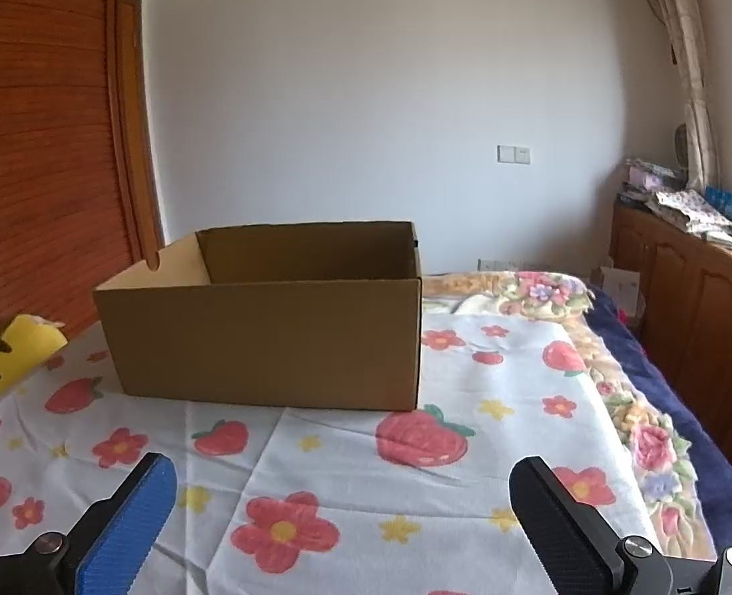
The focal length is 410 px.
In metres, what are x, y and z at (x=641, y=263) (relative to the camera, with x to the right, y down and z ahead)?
(1.296, -0.192, 1.617)

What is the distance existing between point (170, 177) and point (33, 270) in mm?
1503

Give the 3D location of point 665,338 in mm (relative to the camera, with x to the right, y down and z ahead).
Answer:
(1273, 137, 1401)

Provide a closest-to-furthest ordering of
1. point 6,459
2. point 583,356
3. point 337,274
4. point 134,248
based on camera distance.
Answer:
point 6,459 < point 337,274 < point 583,356 < point 134,248

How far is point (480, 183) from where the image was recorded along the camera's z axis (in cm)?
195.0

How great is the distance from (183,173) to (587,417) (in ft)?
7.50

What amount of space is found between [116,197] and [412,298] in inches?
45.48

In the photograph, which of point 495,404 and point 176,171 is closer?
point 495,404

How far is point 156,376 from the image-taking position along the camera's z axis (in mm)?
355

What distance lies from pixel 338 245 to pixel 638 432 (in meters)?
0.64

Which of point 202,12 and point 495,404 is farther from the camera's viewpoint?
point 202,12

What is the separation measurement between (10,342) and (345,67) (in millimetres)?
1824

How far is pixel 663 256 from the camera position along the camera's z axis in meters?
1.42

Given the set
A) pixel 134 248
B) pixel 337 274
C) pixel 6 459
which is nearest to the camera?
pixel 6 459

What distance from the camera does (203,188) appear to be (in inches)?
83.03

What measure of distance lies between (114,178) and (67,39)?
484mm

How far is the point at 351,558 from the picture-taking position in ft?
0.69

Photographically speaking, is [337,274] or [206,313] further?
[337,274]

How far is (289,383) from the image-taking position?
344 millimetres

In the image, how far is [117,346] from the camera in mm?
347

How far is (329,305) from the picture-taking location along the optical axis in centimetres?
31.2

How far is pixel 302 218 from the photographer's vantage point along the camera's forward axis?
2.12m

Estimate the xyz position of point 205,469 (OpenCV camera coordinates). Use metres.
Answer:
(-0.123, 0.131, 0.279)
